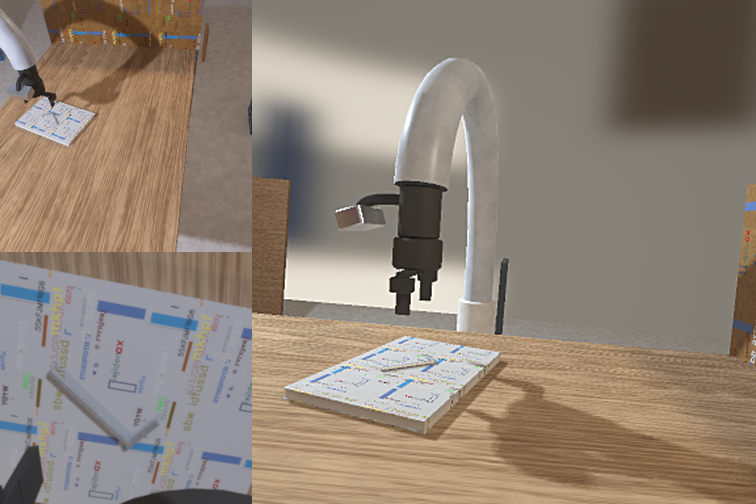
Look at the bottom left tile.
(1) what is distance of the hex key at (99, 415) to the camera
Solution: roughly 17.4 cm
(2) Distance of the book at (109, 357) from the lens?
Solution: roughly 16.5 cm
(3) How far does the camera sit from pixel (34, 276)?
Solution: roughly 15.0 cm
